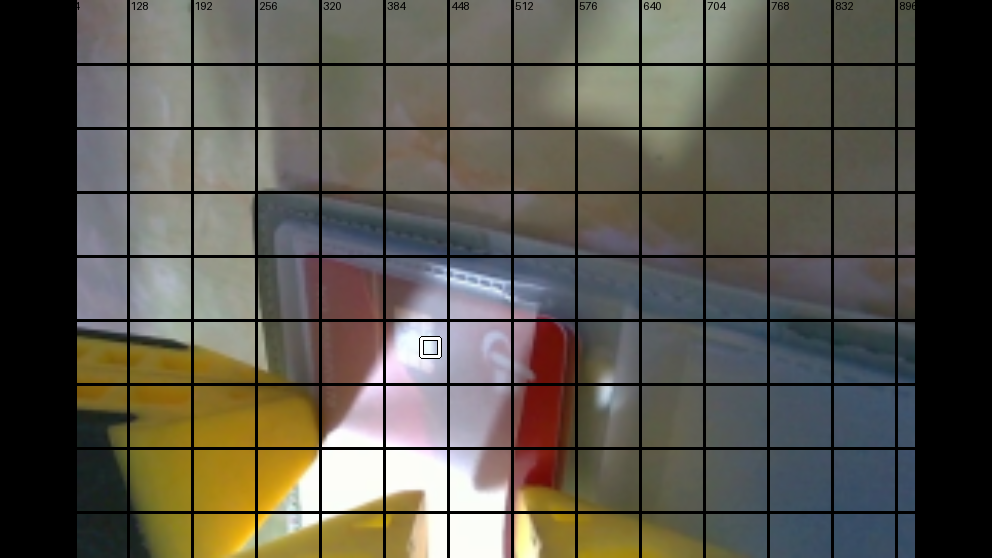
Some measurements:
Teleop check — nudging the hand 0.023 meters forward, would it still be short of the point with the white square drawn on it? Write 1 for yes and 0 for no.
0

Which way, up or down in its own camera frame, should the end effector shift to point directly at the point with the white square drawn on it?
up

